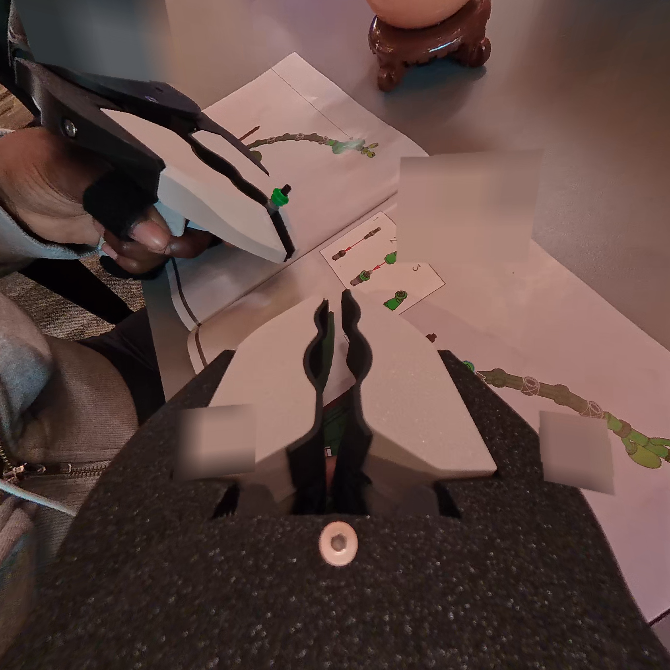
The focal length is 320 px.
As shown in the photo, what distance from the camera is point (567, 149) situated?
0.16m

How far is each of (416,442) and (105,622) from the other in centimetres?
5.6

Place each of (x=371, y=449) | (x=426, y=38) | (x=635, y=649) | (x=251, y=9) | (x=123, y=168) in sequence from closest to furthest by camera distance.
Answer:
1. (x=635, y=649)
2. (x=371, y=449)
3. (x=123, y=168)
4. (x=426, y=38)
5. (x=251, y=9)

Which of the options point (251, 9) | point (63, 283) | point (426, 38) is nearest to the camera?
point (426, 38)

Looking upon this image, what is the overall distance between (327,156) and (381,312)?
0.504ft

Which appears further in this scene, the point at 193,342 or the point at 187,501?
the point at 193,342

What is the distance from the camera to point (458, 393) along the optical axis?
0.08 metres

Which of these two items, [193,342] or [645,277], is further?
[193,342]

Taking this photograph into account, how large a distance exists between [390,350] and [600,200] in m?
0.14

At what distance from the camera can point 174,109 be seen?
0.16 metres

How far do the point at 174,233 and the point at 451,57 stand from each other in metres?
0.22

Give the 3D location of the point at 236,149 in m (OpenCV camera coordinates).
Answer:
(-0.054, -0.103, 0.174)

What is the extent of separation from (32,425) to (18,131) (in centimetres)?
15.9

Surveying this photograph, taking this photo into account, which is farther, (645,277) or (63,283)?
(63,283)

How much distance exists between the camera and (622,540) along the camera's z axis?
0.349 ft

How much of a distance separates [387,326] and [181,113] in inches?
6.25

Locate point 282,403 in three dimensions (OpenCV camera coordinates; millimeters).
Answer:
(-13, 17, 79)

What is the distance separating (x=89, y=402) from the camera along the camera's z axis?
0.24 m

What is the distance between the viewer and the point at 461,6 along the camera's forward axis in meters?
0.18

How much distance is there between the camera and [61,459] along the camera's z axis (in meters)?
0.20

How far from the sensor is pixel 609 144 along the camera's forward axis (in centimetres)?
15.8

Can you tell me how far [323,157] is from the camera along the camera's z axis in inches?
8.41

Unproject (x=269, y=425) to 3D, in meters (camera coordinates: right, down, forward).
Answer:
(-0.015, 0.020, 0.074)
